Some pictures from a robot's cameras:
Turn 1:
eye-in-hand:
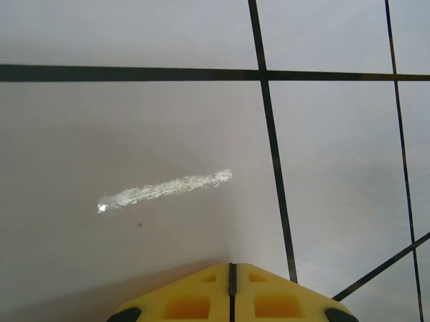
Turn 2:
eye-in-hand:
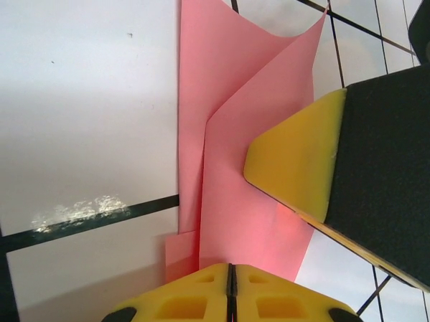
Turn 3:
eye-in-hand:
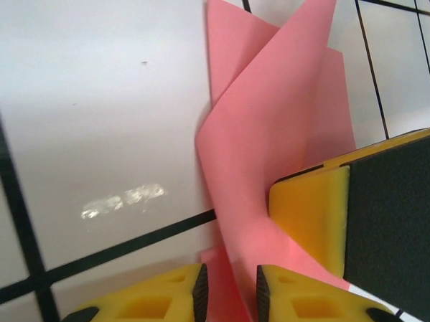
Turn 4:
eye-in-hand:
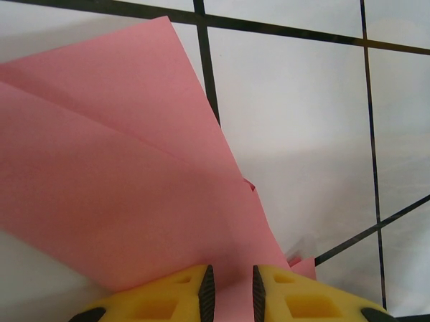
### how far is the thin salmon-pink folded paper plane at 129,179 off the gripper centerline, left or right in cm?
2.9 centimeters left, roughly.

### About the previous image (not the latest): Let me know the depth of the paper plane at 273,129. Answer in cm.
About 12.6 centimeters.

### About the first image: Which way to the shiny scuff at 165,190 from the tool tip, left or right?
Left, no doubt.

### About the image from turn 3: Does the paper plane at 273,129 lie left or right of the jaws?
For the paper plane at 273,129, it's right.

